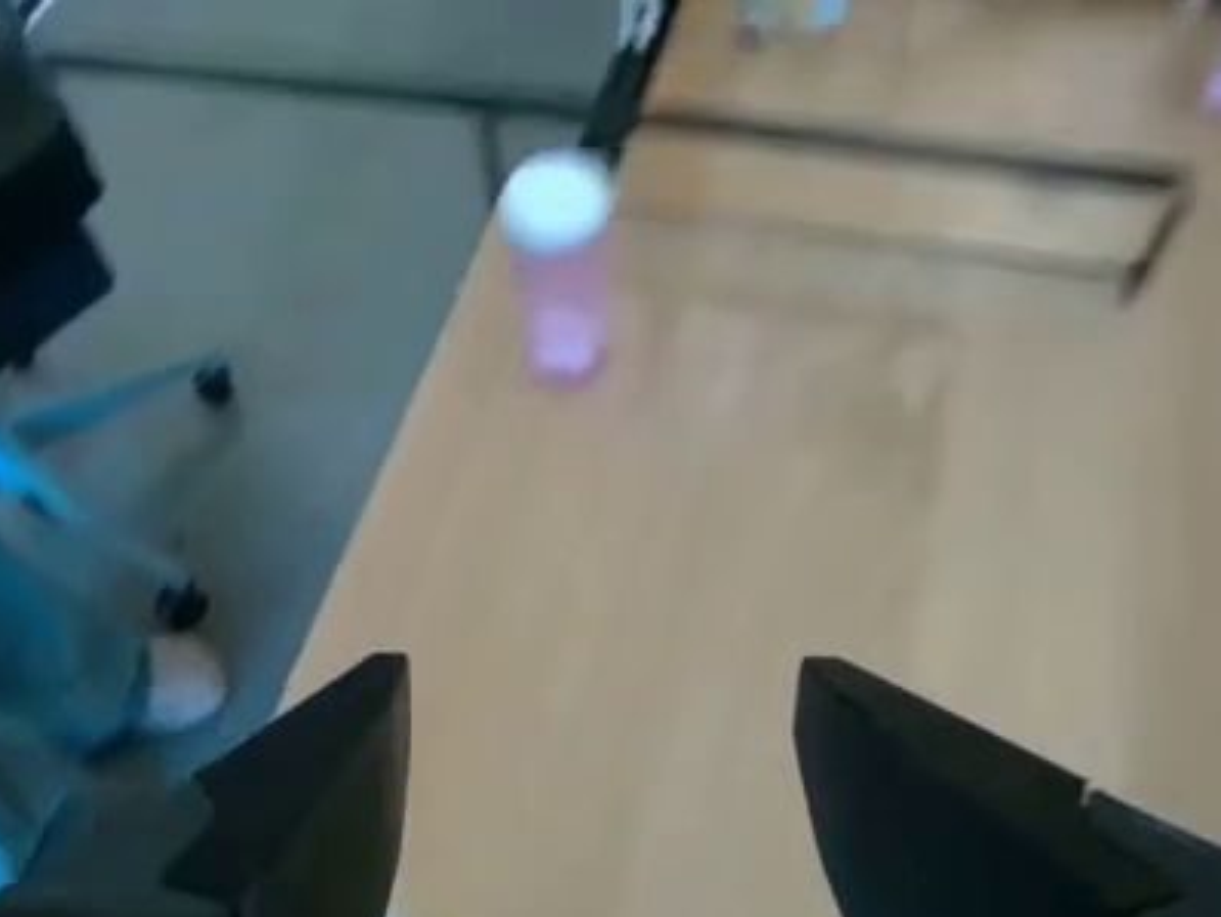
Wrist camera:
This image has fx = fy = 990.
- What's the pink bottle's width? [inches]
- roughly 0.9 in
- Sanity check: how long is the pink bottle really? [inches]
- roughly 2.6 in
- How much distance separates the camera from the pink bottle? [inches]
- roughly 9.8 in
